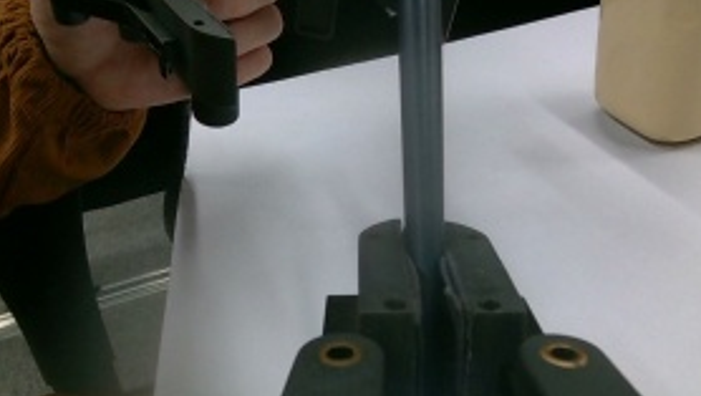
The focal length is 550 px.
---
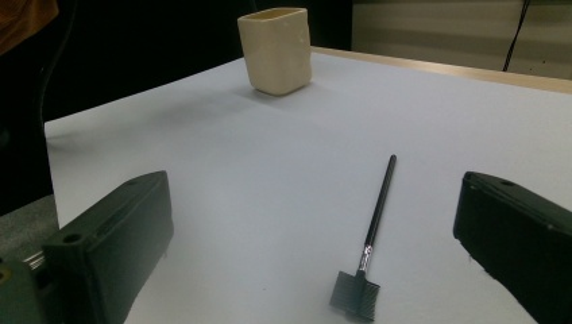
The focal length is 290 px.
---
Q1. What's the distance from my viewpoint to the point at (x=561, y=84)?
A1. 39.4 centimeters.

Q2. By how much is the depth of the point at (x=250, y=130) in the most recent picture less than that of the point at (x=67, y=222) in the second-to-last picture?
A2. 7.1 centimeters.

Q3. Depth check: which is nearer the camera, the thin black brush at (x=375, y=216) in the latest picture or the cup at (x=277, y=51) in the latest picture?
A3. The thin black brush.

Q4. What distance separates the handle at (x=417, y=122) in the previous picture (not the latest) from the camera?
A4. 8.9 centimeters.

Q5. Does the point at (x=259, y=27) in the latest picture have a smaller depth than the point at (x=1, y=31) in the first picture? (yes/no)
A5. No.

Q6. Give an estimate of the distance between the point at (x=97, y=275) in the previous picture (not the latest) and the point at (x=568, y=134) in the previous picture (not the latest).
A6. 145.4 centimeters.

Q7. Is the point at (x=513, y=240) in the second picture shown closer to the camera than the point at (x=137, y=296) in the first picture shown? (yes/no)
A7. Yes.

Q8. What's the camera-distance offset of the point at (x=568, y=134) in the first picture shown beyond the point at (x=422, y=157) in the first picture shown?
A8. 27.2 centimeters.

